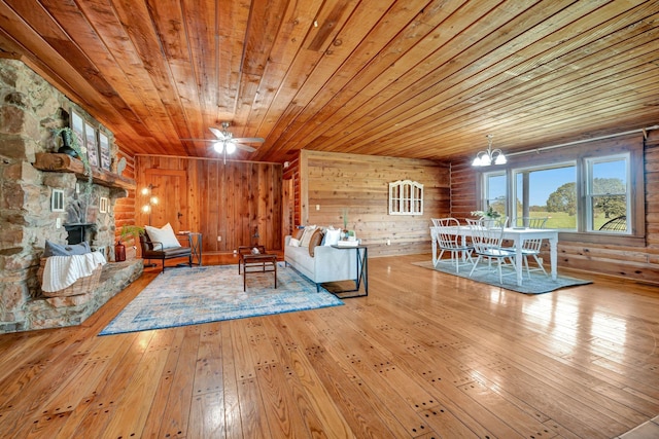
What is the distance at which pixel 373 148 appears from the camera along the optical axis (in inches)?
247

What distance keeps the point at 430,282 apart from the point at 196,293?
3.42 m

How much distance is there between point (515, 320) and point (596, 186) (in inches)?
158

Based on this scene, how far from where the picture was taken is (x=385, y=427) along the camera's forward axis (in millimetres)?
1463

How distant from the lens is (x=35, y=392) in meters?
1.75

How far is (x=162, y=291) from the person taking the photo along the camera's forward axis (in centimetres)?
391

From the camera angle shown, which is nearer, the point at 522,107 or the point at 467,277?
the point at 522,107

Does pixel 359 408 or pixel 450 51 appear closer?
pixel 359 408

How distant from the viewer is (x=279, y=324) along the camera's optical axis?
2.81 m

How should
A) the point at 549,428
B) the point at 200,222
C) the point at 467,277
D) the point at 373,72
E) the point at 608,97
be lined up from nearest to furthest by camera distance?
the point at 549,428
the point at 373,72
the point at 608,97
the point at 467,277
the point at 200,222

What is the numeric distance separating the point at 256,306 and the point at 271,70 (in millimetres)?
2517

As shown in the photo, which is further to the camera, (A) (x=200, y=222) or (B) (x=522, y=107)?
(A) (x=200, y=222)

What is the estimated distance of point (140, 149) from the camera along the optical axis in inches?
248

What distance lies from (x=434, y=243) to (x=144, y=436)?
537cm

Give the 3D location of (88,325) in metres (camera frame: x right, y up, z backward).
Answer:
(-2.34, -1.03, -2.78)

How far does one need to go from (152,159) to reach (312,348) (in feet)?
21.9

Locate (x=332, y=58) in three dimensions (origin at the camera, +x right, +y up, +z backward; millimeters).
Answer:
(23, 1452, -2580)

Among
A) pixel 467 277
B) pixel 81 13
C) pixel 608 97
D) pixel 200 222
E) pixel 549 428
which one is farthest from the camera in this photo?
pixel 200 222

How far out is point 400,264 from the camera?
6031 mm

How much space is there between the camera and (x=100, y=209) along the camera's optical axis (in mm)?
4379

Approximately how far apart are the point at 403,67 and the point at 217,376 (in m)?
3.00

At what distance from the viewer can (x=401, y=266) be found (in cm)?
580

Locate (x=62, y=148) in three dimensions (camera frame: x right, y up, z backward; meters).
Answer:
(-2.87, 0.76, -3.09)
